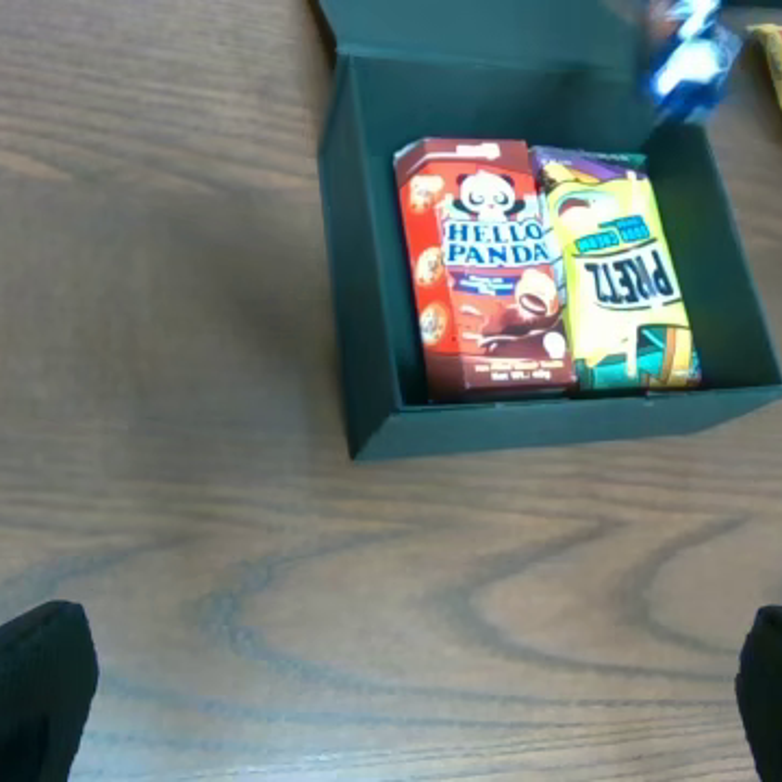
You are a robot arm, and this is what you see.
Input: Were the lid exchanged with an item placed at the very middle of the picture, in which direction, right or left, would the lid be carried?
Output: left
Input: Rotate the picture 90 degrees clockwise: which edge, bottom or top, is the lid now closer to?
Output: bottom
